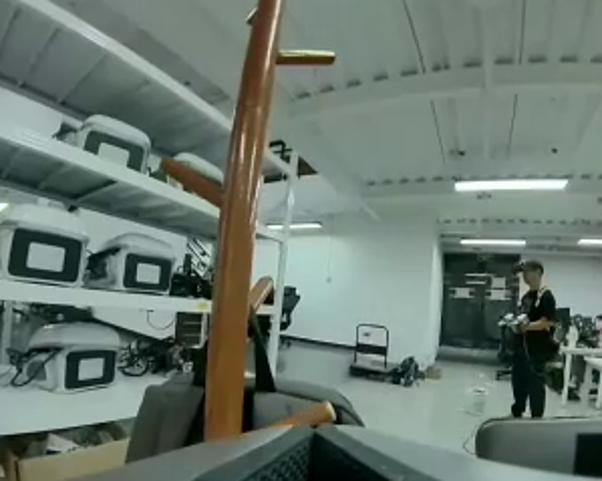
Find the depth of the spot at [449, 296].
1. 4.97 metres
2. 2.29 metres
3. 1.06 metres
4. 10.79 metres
1. 4.97 metres
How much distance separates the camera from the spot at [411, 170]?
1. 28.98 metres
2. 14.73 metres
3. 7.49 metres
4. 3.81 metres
4. 3.81 metres
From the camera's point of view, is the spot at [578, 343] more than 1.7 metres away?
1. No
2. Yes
2. Yes
